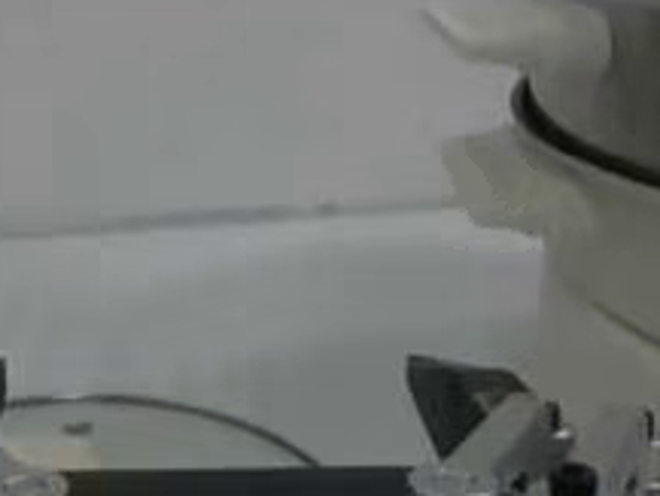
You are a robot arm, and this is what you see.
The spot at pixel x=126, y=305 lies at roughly 586 mm from the camera.
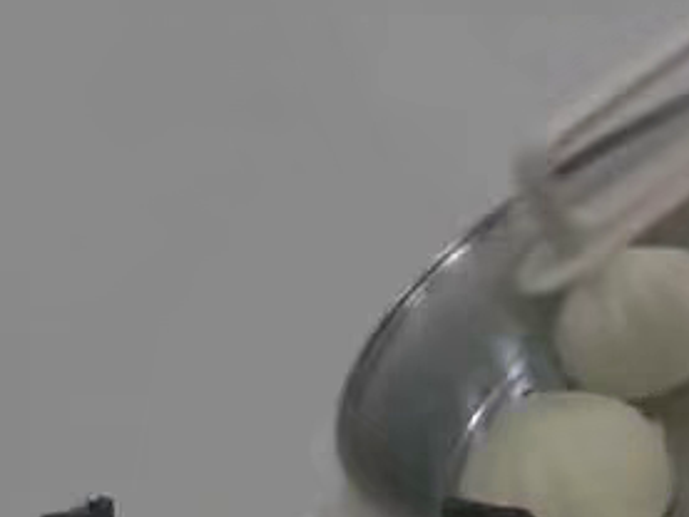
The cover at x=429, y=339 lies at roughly 375 mm from the camera.
